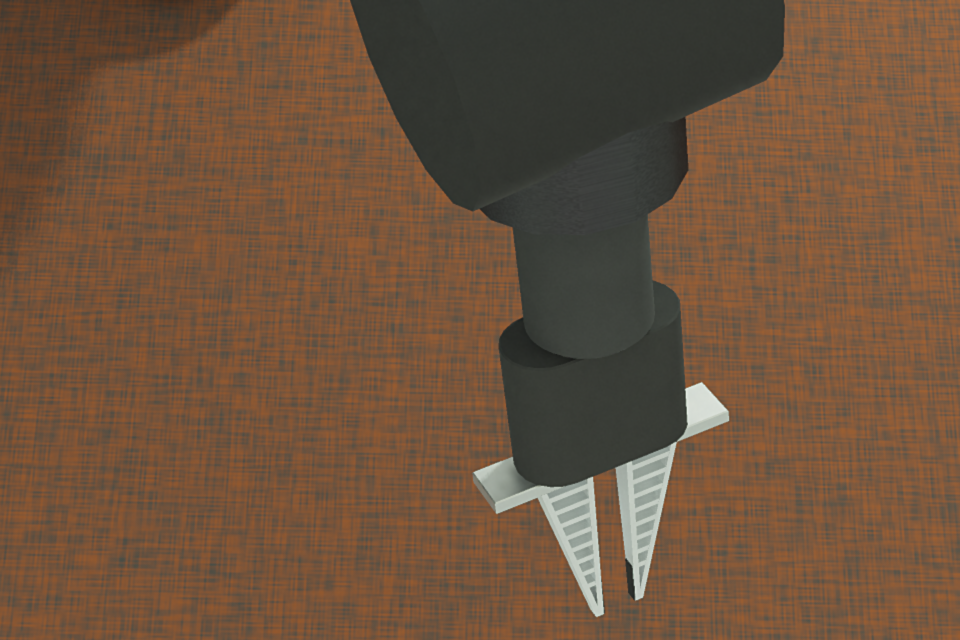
How far off is the surface at (629, 529) from whoever took this picture? Answer in centimetres. A rough figure will do. 90 centimetres.
Check which of the surface at (616, 536) and the surface at (730, 66) is farther from the camera. The surface at (616, 536).
Need depth of the surface at (166, 462) from the camera. Answer in centimetres. A rough figure will do. 106 centimetres.
Guess how far the surface at (557, 40) is from the lens. Answer in centimetres. A rough figure will do. 69 centimetres.
